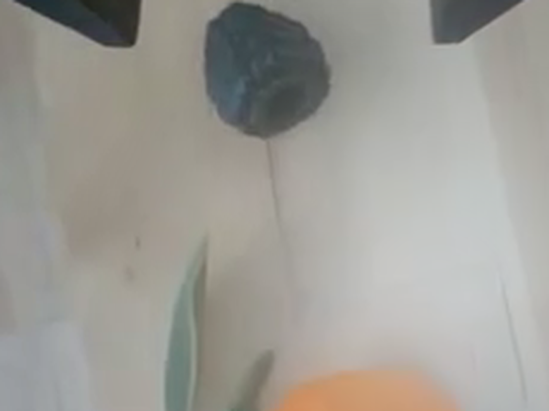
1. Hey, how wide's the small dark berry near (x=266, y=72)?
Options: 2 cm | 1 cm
2 cm
